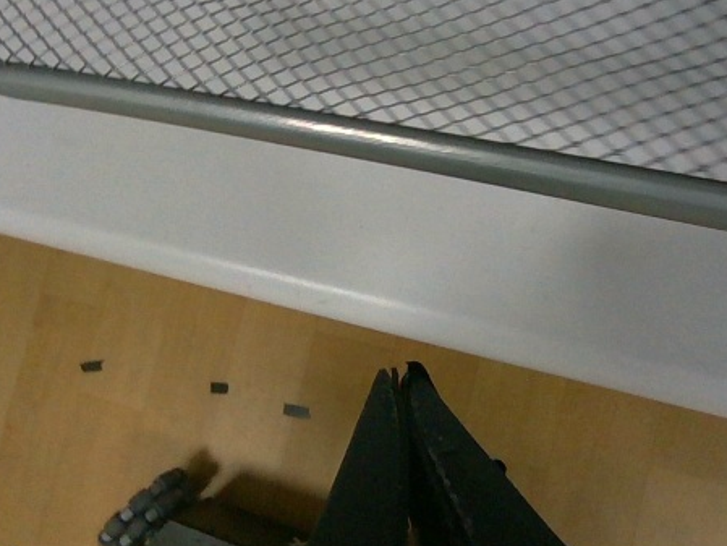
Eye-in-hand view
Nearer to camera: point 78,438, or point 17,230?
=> point 17,230
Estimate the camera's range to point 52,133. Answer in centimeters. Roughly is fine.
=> 24 centimeters
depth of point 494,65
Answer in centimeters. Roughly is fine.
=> 20 centimeters
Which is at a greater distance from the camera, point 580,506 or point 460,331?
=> point 580,506
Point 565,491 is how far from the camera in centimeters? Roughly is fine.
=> 87 centimeters
